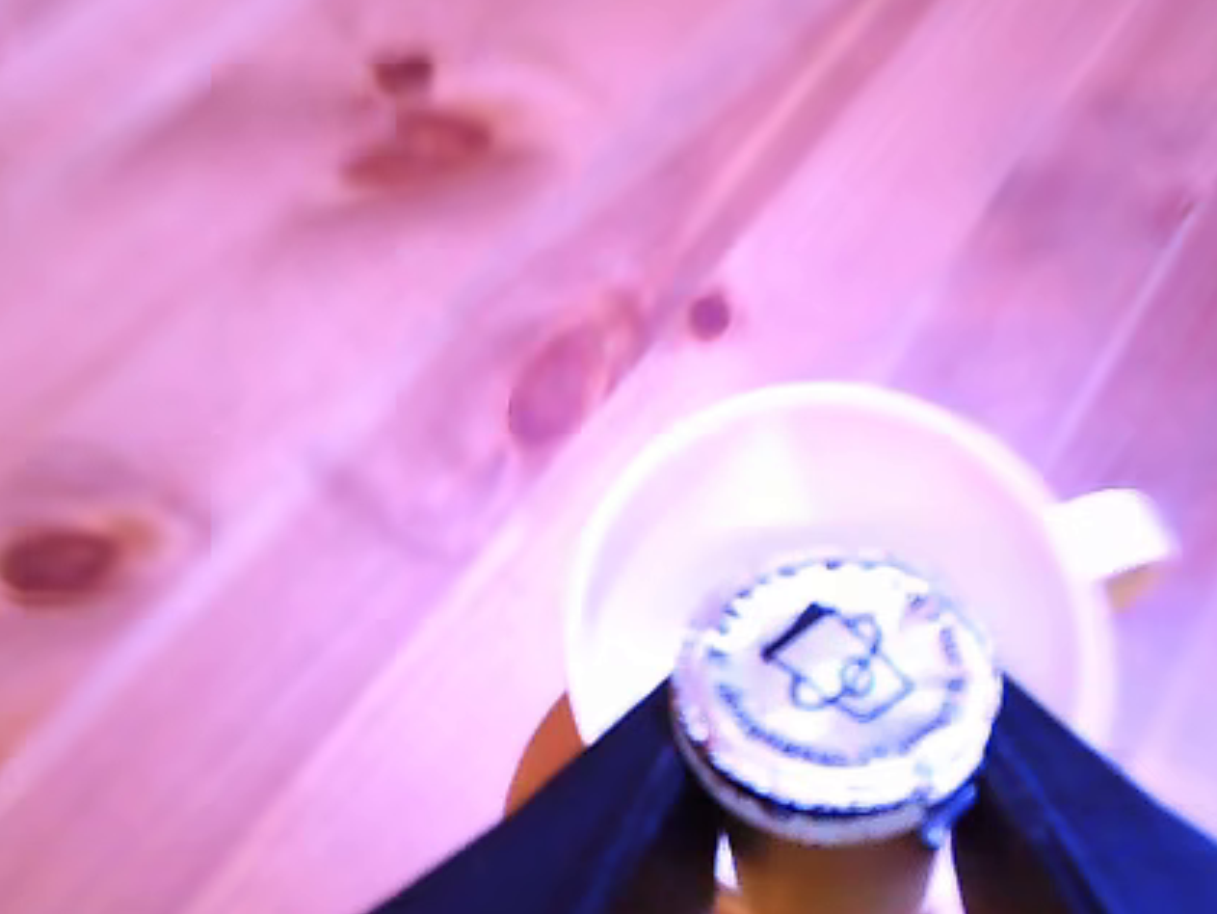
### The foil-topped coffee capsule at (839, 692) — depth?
10.0 cm

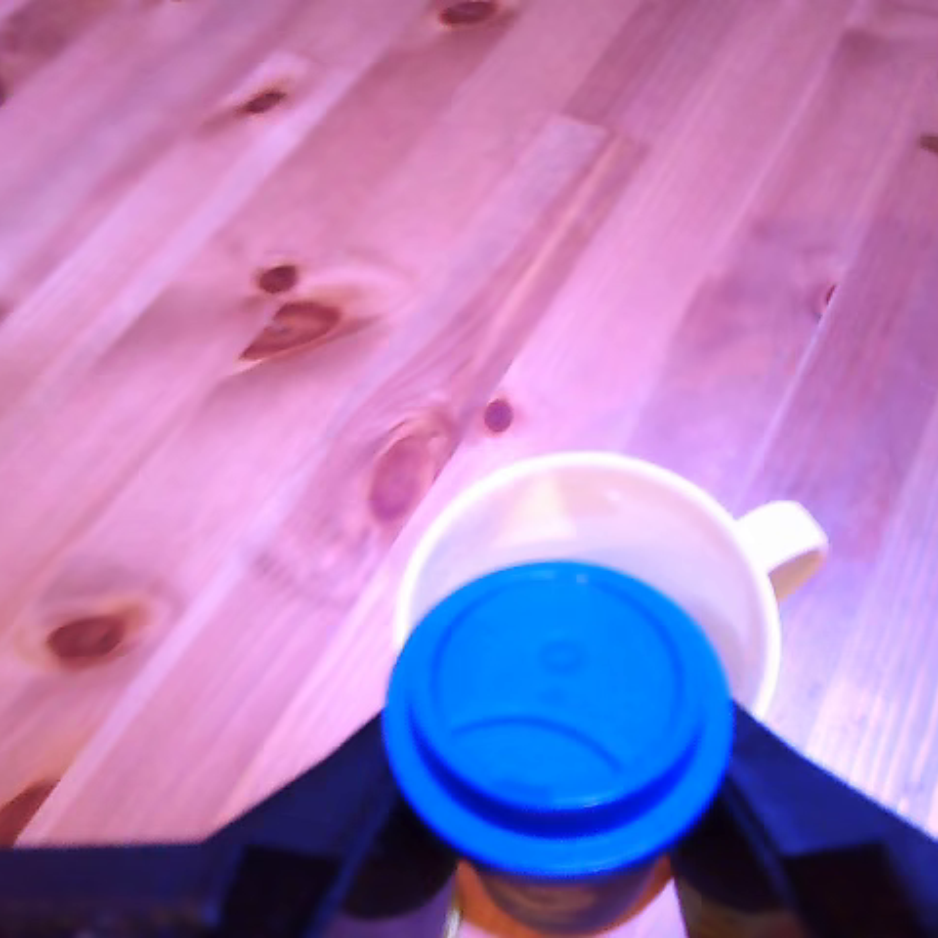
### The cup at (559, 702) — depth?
8.8 cm

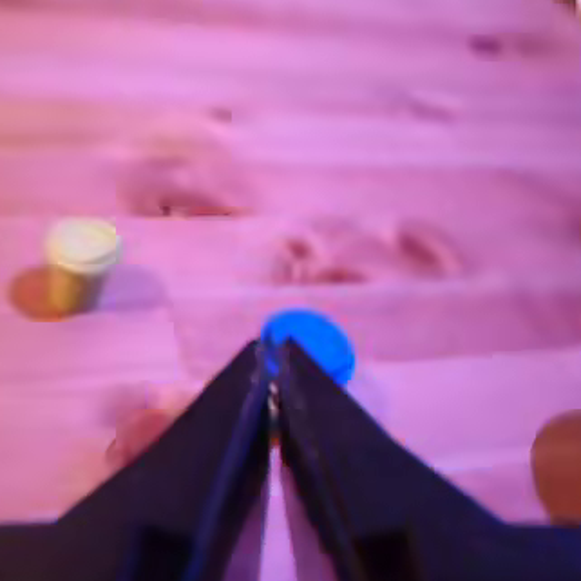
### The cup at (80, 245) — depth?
32.3 cm

